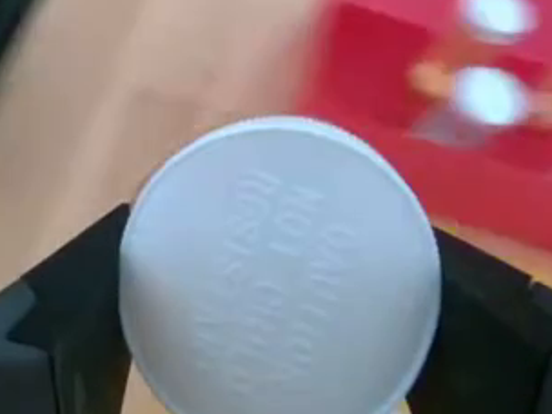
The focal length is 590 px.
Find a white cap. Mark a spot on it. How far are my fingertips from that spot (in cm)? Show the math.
Where the fingertips would meet: pixel (248, 244), depth ~ 10.9 cm
White cap: pixel (280, 264), depth ~ 7.8 cm
Ahead = object depth - fingertip depth = 7.8 - 10.9 = -3.1 cm
Right of the fingertips ~ 0.1 cm
Down from the fingertips ~ -0.3 cm
Total distance = sqrt(ahead**2 + right**2 + down**2) = sqrt((-3.1)**2 + 0.1**2 + (-0.3)**2) = 3.1 cm
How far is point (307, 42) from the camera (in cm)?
31.7
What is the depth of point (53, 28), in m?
0.296
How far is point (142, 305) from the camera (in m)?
0.079
